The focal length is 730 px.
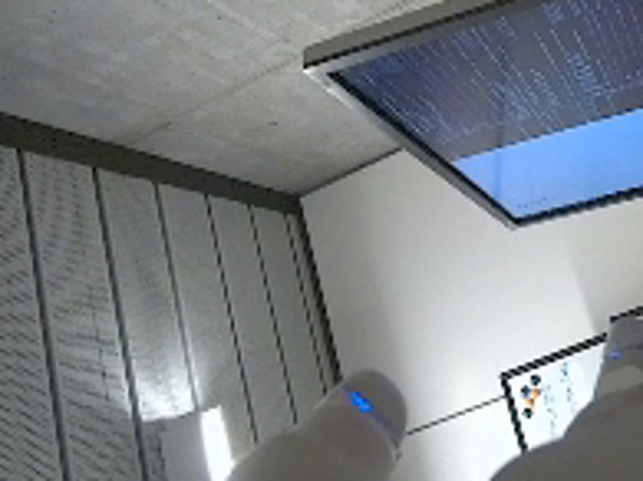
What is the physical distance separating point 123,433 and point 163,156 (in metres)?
0.760

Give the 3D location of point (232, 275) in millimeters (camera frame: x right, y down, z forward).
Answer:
(-238, 93, 2421)

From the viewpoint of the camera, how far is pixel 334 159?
104.30 inches

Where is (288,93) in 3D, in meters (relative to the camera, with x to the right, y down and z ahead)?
(-0.073, -0.379, 2.150)

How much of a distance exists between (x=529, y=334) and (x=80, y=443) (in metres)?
1.255

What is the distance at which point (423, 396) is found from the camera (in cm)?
251.0

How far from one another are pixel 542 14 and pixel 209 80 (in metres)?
1.437

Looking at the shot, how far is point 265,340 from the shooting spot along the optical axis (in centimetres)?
243.9

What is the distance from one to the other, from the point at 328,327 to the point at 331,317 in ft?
0.119

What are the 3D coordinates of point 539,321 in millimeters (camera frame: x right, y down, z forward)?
(704, 247, 2309)

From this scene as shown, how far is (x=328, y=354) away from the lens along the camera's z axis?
2671 mm

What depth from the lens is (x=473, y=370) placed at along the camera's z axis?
2.416 metres

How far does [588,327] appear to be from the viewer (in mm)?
2214

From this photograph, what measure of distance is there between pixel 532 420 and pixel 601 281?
1.621ft

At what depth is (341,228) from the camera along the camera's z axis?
108.99 inches

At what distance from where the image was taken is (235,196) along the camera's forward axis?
256.5 centimetres

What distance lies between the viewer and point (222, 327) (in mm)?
2309
